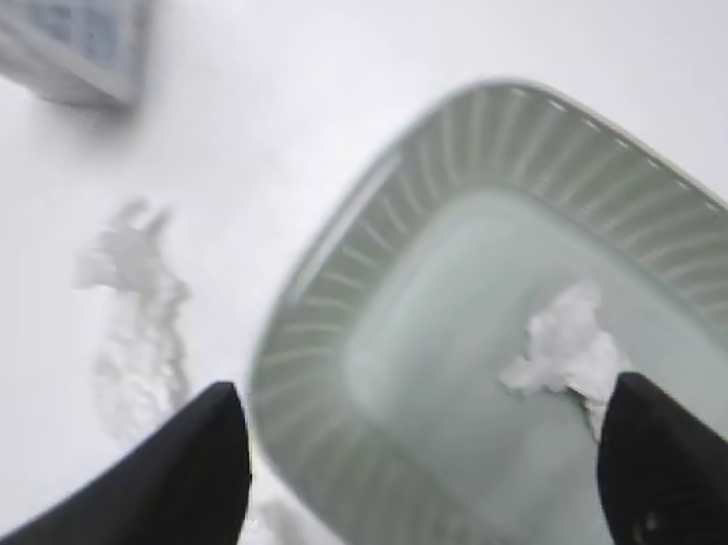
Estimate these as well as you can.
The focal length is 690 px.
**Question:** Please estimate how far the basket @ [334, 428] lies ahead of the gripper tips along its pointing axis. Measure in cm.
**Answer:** It's 12.8cm.

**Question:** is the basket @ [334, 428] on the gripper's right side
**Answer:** no

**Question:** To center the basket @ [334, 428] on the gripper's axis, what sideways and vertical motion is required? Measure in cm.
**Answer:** The gripper should go 3.5cm left and 9.0cm down.

